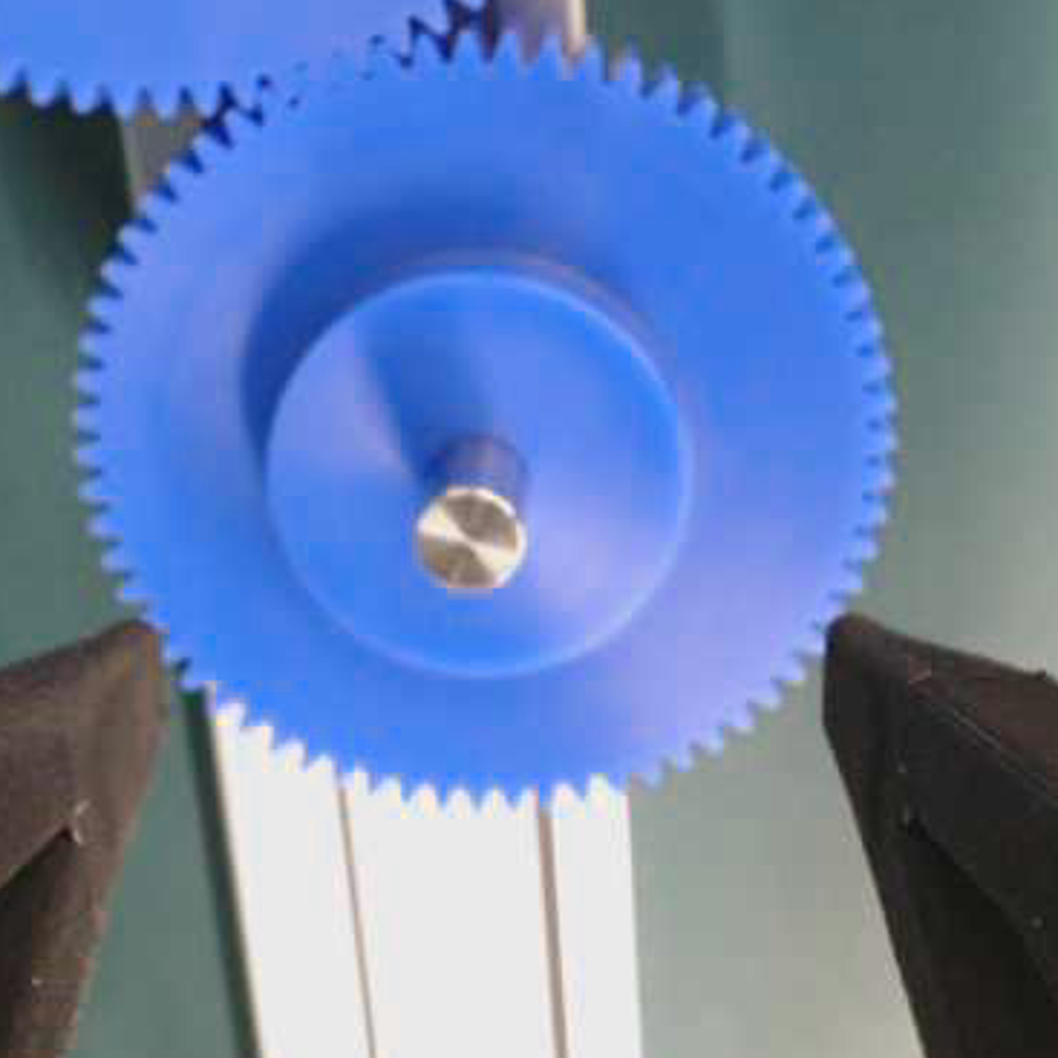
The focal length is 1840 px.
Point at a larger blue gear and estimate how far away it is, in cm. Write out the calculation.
Position in the image: (549, 258)
Edges: (81, 371), (889, 465)
Size in the image = √((889 − 81)² + (465 − 371)²) = 813 px
Actual size ≈ 9.2 cm
Distance = focal length × actual size ÷ size in the image = 1840 × 9.2 ÷ 813 = 20.8 cm
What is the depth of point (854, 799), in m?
0.156
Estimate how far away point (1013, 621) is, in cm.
29.7
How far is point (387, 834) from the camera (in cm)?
28.7
